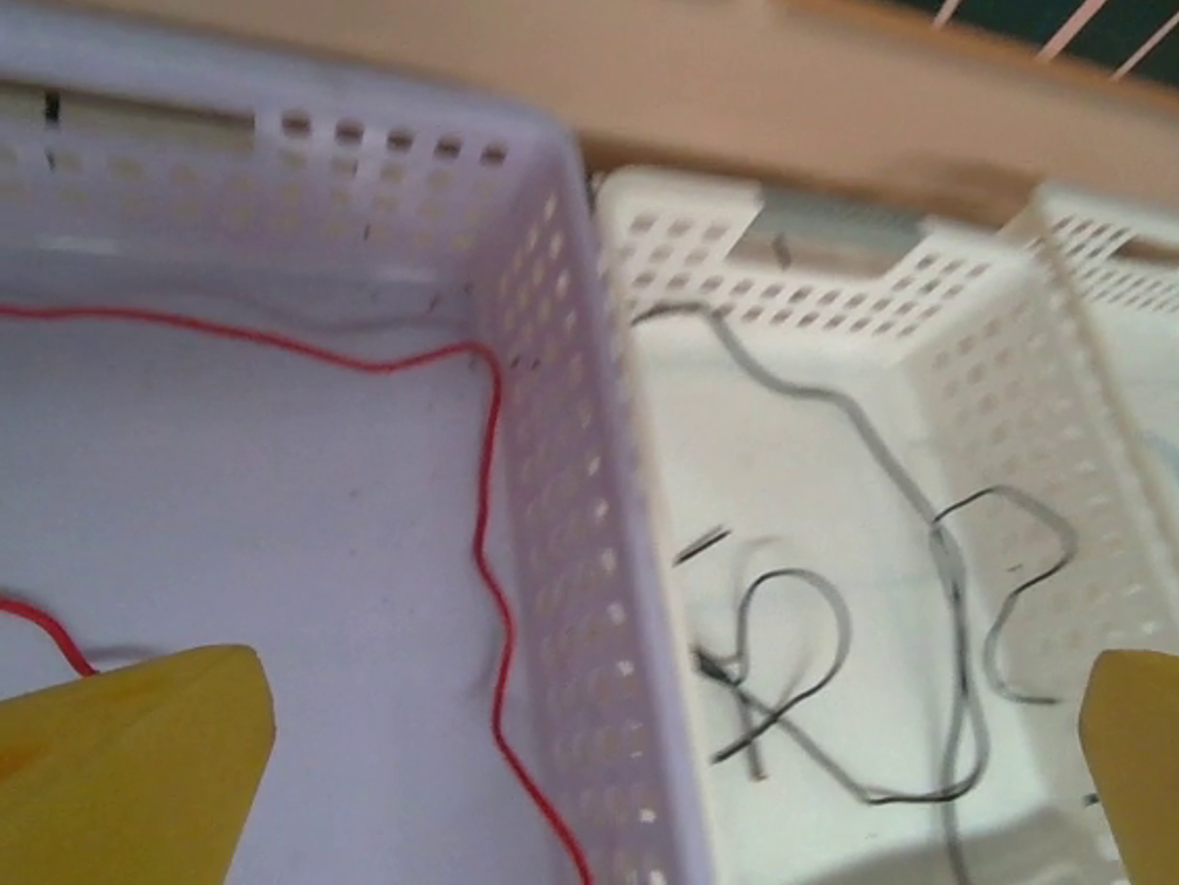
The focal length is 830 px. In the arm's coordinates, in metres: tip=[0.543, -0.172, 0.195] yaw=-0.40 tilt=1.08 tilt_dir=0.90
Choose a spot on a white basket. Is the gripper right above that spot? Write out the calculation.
White basket: pixel (956, 347)
Spot straight below the gripper: (386, 810)
Error right in the picture: about 0.218 m
Error up in the picture: about 0.199 m
Picture right, in the arm's axes = (cos(yaw), sin(yaw)) = (cos(-0.40), sin(-0.40)) = (0.921, -0.389)
Picture up, in the arm's axes = (-sin(yaw), cos(yaw)) = (0.389, 0.921)
Move = error right * picture right + error up * picture up = 0.218 * (0.921, -0.389) + 0.199 * (0.389, 0.921) = (0.278, 0.098) m
Goal = tip + move = (0.543, -0.172) + (0.278, 0.098) = (0.821, -0.074) m
Length of the move = sqrt(0.278^2 + 0.098^2) = 0.295 m
Lined up (within 0.02 m)? 0.295 >= 0.02, so no
